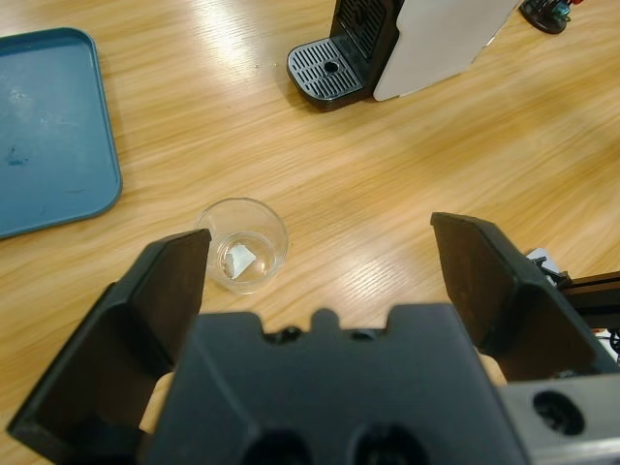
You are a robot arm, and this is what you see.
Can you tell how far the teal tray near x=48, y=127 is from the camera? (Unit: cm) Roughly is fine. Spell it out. Twenty-nine centimetres.
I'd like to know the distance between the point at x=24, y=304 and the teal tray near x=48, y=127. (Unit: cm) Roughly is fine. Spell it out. Eighteen centimetres.
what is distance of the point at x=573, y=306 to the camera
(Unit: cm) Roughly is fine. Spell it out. Twenty-nine centimetres.
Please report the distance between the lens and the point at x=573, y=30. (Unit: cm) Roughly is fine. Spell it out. Fifty-three centimetres.
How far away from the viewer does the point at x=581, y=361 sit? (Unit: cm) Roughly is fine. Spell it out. Six centimetres.
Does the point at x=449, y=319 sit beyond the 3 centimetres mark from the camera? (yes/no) Yes.
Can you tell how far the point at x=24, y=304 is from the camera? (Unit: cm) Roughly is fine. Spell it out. Twenty-five centimetres.
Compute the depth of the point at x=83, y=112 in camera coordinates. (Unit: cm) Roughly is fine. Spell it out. Thirty-one centimetres.
